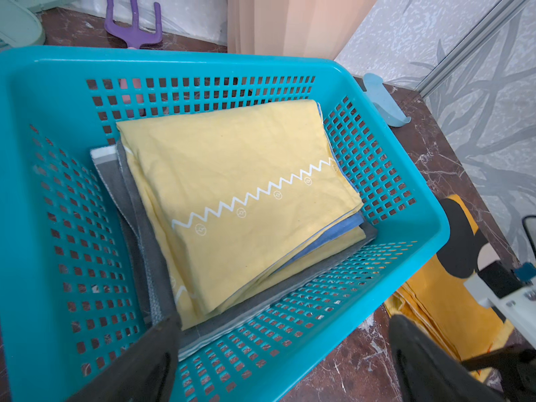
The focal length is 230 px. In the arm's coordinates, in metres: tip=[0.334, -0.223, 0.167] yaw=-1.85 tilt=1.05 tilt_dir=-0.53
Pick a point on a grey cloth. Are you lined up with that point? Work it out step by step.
Grey cloth: pixel (204, 332)
Spot straight below the gripper: (225, 334)
Offset right in the image ≈ -0.018 m
Offset up in the image ≈ 0.001 m
Image right, in the arm's axes = (cos(yaw), sin(yaw)) = (cos(-1.85), sin(-1.85)) = (-0.276, -0.961)
Image up, in the arm's axes = (-sin(yaw), cos(yaw)) = (0.961, -0.276)
Move = offset right · image right + offset up · image up = -0.018 · (-0.276, -0.961) + 0.001 · (0.961, -0.276) = (0.006, 0.017) m
New position = tip + move = (0.334, -0.223) + (0.006, 0.017) = (0.340, -0.206) m
Distance to move = √(0.006² + 0.017²) = 0.018 m
Lined up (within 0.02 m)? 0.018 < 0.02, so yes
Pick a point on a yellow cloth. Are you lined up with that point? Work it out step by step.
Yellow cloth: pixel (207, 162)
Spot straight below the gripper: (225, 334)
Offset right in the image ≈ -0.043 m
Offset up in the image ≈ 0.145 m
Image right, in the arm's axes = (cos(yaw), sin(yaw)) = (cos(-1.85), sin(-1.85)) = (-0.276, -0.961)
Image up, in the arm's axes = (-sin(yaw), cos(yaw)) = (0.961, -0.276)
Move = offset right · image right + offset up · image up = -0.043 · (-0.276, -0.961) + 0.145 · (0.961, -0.276) = (0.151, 0.001) m
New position = tip + move = (0.334, -0.223) + (0.151, 0.001) = (0.485, -0.222) m
Distance to move = √(0.151² + 0.001²) = 0.151 m
Lined up (within 0.02 m)? 0.151 ≥ 0.02, so no
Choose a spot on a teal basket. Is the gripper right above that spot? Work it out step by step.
Teal basket: pixel (55, 102)
Spot straight below the gripper: (225, 334)
Offset right in the image ≈ -0.157 m
Offset up in the image ≈ 0.140 m
Image right, in the arm's axes = (cos(yaw), sin(yaw)) = (cos(-1.85), sin(-1.85)) = (-0.276, -0.961)
Image up, in the arm's axes = (-sin(yaw), cos(yaw)) = (0.961, -0.276)
Move = offset right · image right + offset up · image up = -0.157 · (-0.276, -0.961) + 0.140 · (0.961, -0.276) = (0.178, 0.112) m
New position = tip + move = (0.334, -0.223) + (0.178, 0.112) = (0.512, -0.111) m
Distance to move = √(0.178² + 0.112²) = 0.210 m
Lined up (within 0.02 m)? 0.210 ≥ 0.02, so no
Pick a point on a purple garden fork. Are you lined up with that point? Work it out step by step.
Purple garden fork: pixel (135, 37)
Spot straight below the gripper: (225, 334)
Offset right in the image ≈ -0.170 m
Offset up in the image ≈ 0.348 m
Image right, in the arm's axes = (cos(yaw), sin(yaw)) = (cos(-1.85), sin(-1.85)) = (-0.276, -0.961)
Image up, in the arm's axes = (-sin(yaw), cos(yaw)) = (0.961, -0.276)
Move = offset right · image right + offset up · image up = -0.170 · (-0.276, -0.961) + 0.348 · (0.961, -0.276) = (0.381, 0.067) m
New position = tip + move = (0.334, -0.223) + (0.381, 0.067) = (0.715, -0.156) m
Distance to move = √(0.381² + 0.067²) = 0.387 m
Lined up (within 0.02 m)? 0.387 ≥ 0.02, so no
